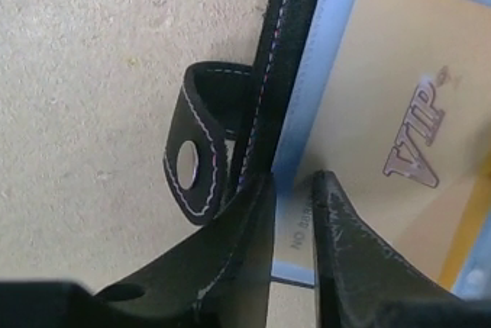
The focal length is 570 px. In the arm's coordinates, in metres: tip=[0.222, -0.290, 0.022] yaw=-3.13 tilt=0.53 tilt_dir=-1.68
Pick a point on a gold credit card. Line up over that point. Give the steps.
Gold credit card: pixel (441, 77)
Spot straight below the gripper: (293, 180)
Offset right in the picture ≈ 0.037 m
Offset up in the picture ≈ 0.028 m
Picture right, in the arm's axes = (cos(yaw), sin(yaw)) = (cos(-3.13), sin(-3.13)) = (-1.000, -0.012)
Picture up, in the arm's axes = (-sin(yaw), cos(yaw)) = (0.012, -1.000)
Move = offset right × picture right + offset up × picture up = 0.037 × (-1.000, -0.012) + 0.028 × (0.012, -1.000) = (-0.037, -0.028) m
Target = tip + move = (0.222, -0.290) + (-0.037, -0.028) = (0.185, -0.318) m
Length of the move = √((-0.037)² + (-0.028)²) = 0.046 m
Lined up already (within 0.02 m)? 0.046 ≥ 0.02, so no
